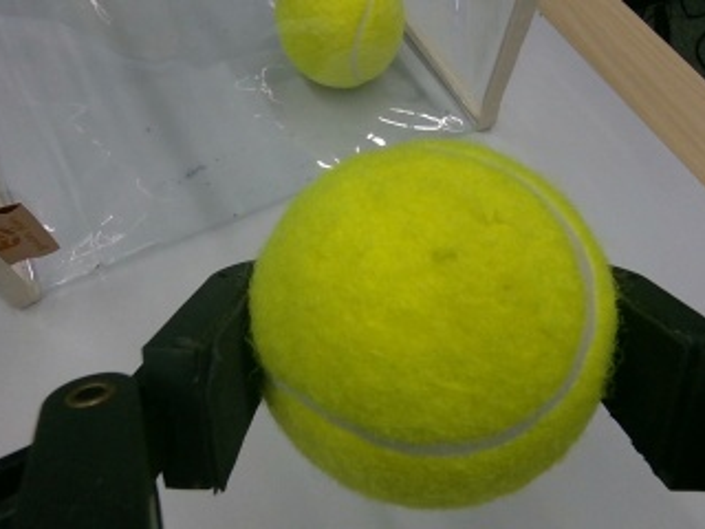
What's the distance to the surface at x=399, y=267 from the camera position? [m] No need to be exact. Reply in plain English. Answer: The surface at x=399, y=267 has a depth from the camera of 0.07 m.
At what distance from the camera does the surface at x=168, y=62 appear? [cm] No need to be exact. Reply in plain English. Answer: Looking through the camera, the surface at x=168, y=62 is about 28 cm away.
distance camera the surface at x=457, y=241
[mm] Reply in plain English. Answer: From the viewpoint of this photo, the surface at x=457, y=241 is 74 mm away.
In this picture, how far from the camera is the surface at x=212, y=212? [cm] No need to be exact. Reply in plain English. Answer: In camera coordinates, the surface at x=212, y=212 has a depth of 24 cm.
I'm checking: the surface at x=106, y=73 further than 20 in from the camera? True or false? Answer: false
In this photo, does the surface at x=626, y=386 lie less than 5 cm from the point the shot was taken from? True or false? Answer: false
